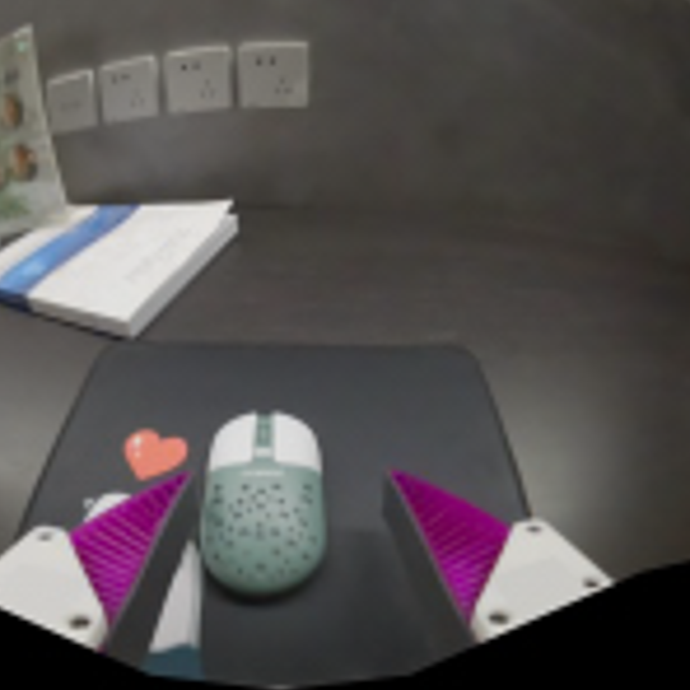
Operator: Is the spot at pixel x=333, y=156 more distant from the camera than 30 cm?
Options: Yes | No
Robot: Yes
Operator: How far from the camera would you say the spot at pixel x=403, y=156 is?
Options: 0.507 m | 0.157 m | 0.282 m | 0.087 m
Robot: 0.507 m
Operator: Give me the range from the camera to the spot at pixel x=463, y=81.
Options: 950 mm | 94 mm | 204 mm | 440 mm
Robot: 440 mm
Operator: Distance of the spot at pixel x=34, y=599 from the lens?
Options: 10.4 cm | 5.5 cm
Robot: 5.5 cm
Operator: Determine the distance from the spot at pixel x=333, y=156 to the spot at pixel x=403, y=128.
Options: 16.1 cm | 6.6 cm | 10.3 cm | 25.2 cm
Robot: 10.3 cm
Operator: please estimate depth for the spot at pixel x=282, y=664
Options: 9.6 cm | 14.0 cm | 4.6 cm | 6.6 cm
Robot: 14.0 cm
